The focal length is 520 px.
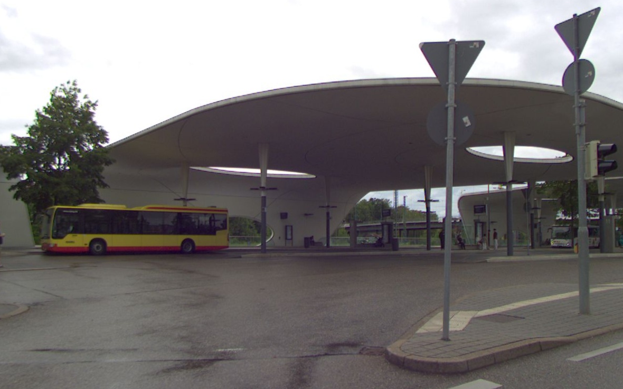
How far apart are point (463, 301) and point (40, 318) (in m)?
7.65

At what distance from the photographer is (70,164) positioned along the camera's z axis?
105 feet

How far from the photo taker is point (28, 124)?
32.0m

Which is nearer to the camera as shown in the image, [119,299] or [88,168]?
[119,299]

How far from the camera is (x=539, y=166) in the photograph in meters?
47.1

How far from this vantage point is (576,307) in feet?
30.8

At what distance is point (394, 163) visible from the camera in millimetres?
41920

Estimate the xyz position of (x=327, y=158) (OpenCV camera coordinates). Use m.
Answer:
(1.12, -2.52, 38.85)

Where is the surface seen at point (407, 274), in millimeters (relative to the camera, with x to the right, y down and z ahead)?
(2995, 2425, 16543)

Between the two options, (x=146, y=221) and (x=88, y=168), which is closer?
(x=88, y=168)

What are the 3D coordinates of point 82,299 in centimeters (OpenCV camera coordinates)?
(-477, 211, 1056)

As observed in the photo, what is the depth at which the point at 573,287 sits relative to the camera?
1185cm

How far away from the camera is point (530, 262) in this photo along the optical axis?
73.0 feet

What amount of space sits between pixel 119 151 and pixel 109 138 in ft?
10.6

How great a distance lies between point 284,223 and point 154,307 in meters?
48.7

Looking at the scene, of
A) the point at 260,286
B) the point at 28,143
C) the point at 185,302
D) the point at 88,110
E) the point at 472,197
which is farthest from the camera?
the point at 472,197

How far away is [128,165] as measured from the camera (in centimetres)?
4112

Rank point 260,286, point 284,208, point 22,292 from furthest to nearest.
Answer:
point 284,208 > point 260,286 > point 22,292

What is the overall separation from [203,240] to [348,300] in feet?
84.6

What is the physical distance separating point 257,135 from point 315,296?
19.8 m

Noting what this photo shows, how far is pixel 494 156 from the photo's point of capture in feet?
142

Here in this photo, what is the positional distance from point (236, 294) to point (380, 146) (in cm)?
2409

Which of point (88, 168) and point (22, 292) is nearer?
point (22, 292)
